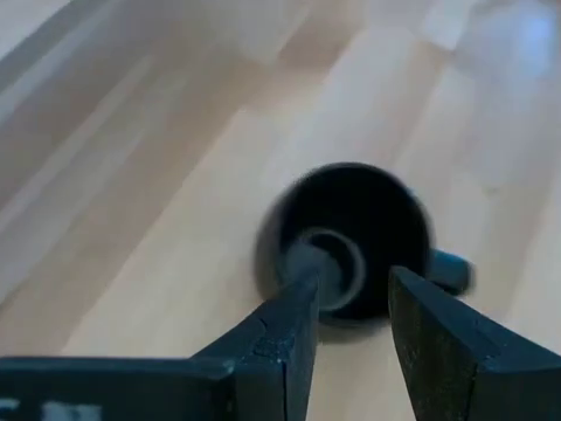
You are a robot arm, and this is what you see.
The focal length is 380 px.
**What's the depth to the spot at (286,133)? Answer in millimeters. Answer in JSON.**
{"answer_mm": 325}

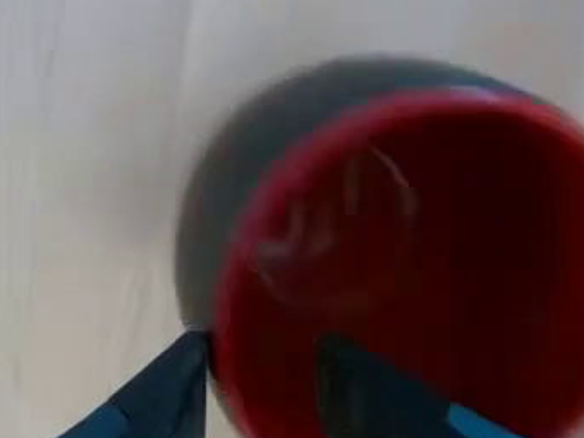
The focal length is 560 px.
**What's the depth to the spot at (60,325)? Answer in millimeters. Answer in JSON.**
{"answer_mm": 208}

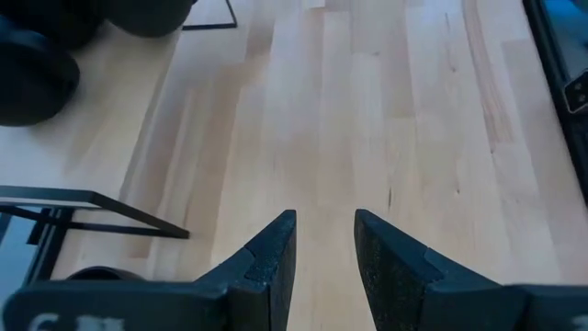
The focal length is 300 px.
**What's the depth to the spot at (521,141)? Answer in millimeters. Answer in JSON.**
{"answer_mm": 403}

